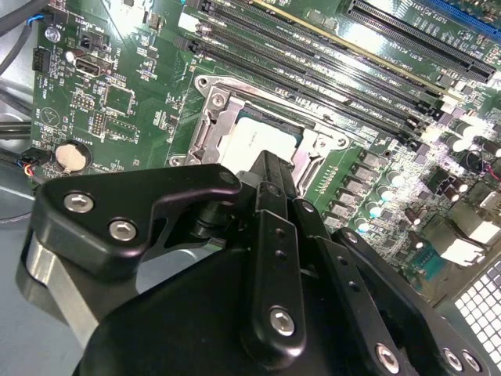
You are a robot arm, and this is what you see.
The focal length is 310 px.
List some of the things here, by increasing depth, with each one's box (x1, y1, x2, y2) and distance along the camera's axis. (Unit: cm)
- black cable: [0, 24, 32, 76]; 15.1 cm
- green motherboard: [32, 0, 501, 274]; 18.9 cm
- black cable: [0, 89, 32, 118]; 20.9 cm
- black cable: [0, 121, 31, 132]; 21.5 cm

